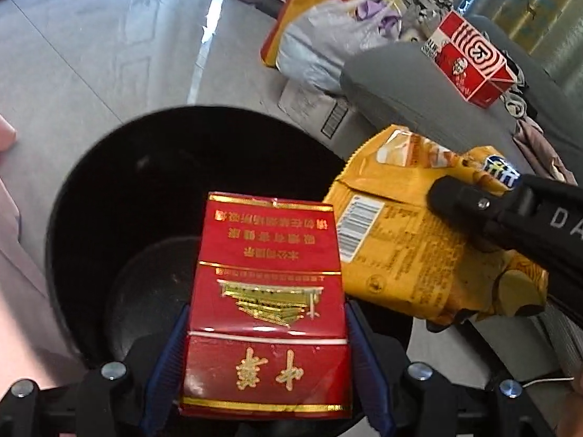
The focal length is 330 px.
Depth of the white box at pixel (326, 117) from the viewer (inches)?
approximately 34.4 in
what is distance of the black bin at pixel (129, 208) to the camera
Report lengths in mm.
approximately 247 mm
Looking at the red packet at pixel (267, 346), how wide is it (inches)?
approximately 2.1 in
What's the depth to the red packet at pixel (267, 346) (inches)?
approximately 4.1 in
